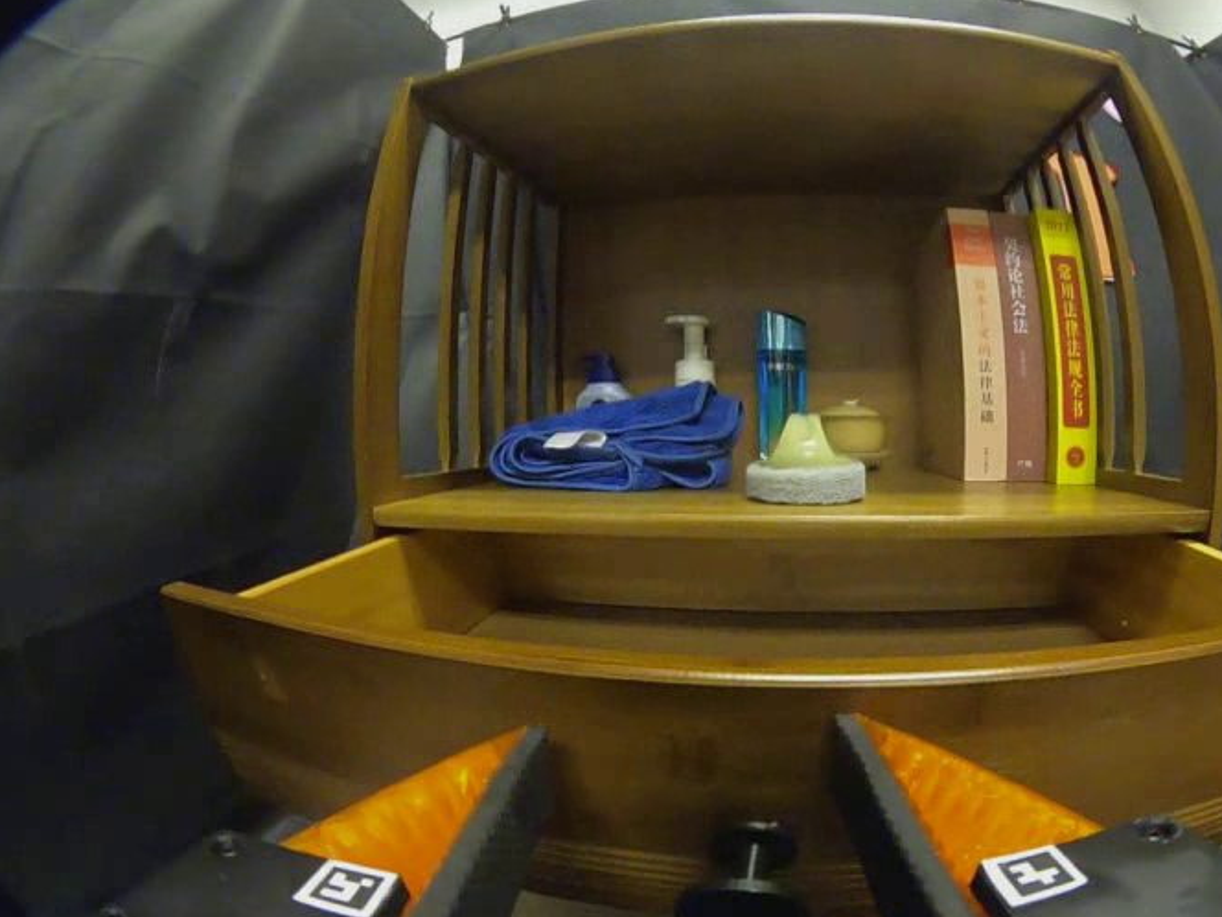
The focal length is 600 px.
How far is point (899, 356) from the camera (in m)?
0.667
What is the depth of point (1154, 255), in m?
0.860
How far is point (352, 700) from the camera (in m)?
0.172
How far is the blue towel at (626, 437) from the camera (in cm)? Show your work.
Actual span: about 19.8 cm
Edges: (497, 443), (737, 433)
Span in the image = sqrt((737 - 497)^2 + (443 - 433)^2) = 240 px
Depth = focal length * actual span / span in the image = 600 * 19.8 / 240 = 49.5 cm
